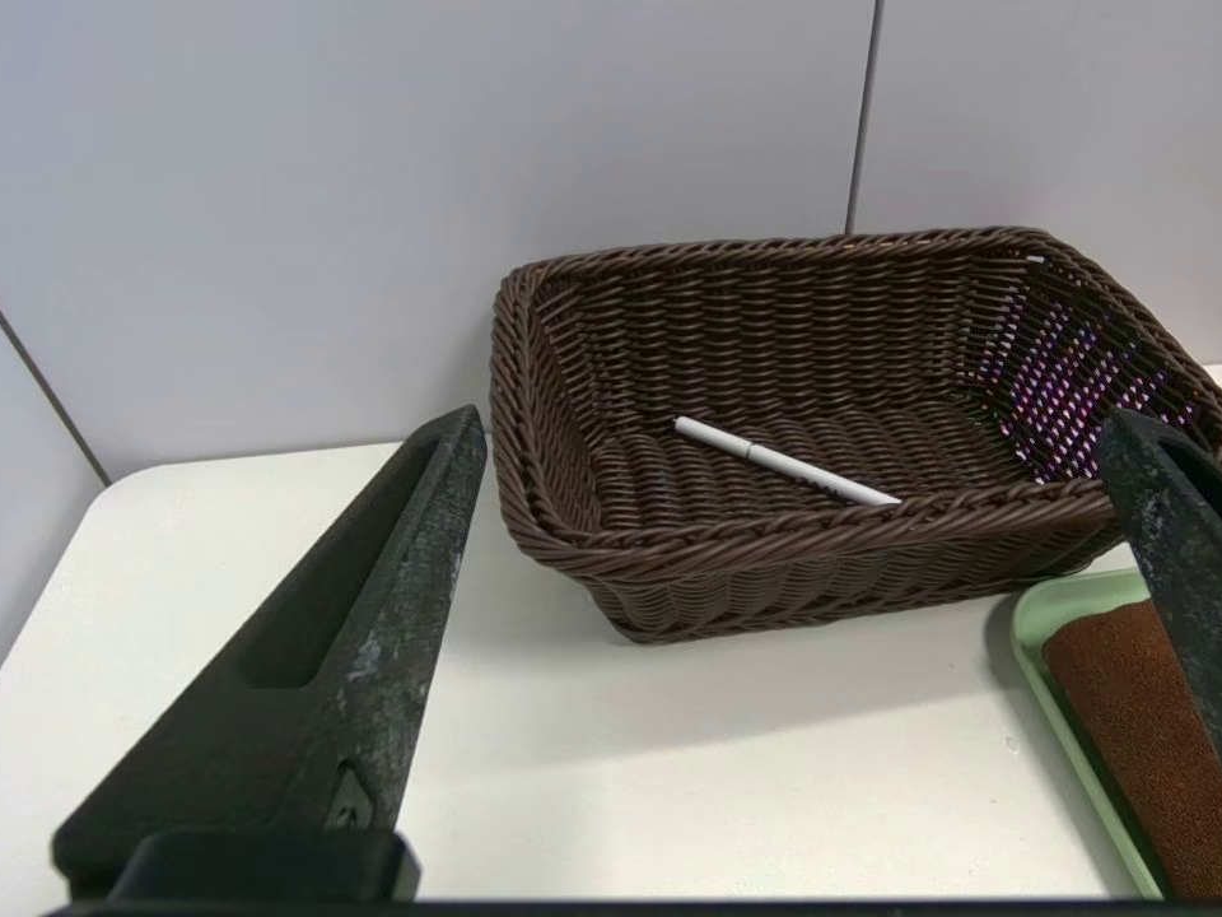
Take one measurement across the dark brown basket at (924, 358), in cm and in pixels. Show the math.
Real span ≈ 19.1 cm
Edges: (849, 236), (895, 609)
Span in the image = sqrt((895 - 849)^2 + (609 - 236)^2) = 376 px
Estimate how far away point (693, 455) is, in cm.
44.2
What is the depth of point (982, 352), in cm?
47.2
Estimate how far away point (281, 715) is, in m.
0.07
